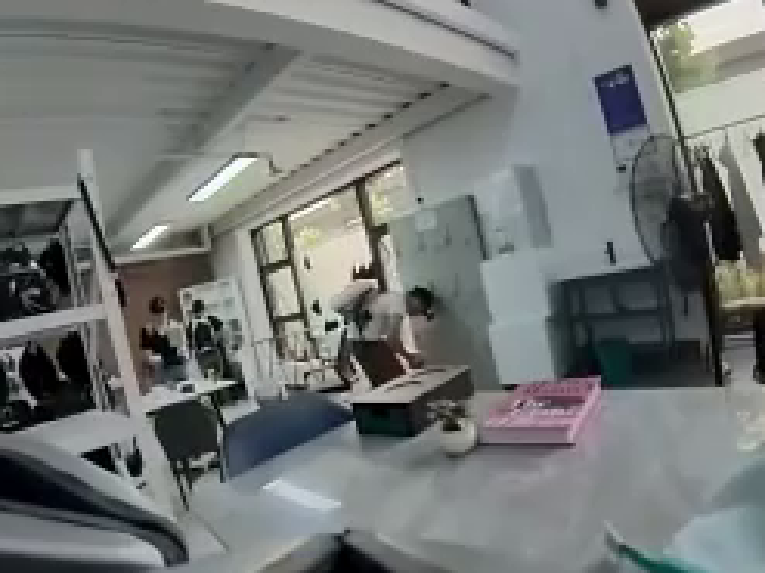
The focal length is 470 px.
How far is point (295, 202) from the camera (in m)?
5.09
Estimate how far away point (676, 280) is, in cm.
269.1
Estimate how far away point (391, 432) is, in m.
0.87
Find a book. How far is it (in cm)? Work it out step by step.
Position in the image: (546, 410)
Opposite edges: (487, 413), (593, 413)
Span in pixels = 593 - 487 = 106 px
True span ~ 17.1 cm
Depth = focal length * true span / span in pixels = 470 * 17.1 / 106 = 75.8 cm
